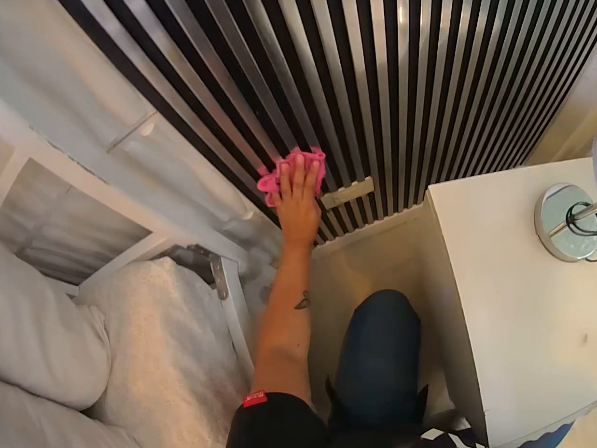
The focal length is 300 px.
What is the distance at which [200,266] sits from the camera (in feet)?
2.248

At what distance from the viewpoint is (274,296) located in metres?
0.460

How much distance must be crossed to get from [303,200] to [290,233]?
5.9 cm

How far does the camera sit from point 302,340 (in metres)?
0.399

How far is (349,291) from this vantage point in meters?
0.859

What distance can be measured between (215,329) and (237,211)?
233mm

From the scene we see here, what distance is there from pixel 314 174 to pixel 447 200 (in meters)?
0.221

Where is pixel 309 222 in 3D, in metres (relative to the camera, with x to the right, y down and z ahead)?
(0.019, -0.003, 0.507)

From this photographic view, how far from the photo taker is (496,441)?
241 mm

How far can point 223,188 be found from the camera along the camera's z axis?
0.491 meters

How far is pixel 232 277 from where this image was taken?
0.523 m

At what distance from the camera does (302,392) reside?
29.2 cm

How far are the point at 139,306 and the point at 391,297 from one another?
503 mm

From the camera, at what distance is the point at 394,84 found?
72.3 cm

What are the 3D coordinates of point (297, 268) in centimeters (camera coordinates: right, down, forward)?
(-0.3, 7.2, 48.1)

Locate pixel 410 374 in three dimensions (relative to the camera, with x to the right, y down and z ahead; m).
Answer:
(0.214, 0.302, 0.509)
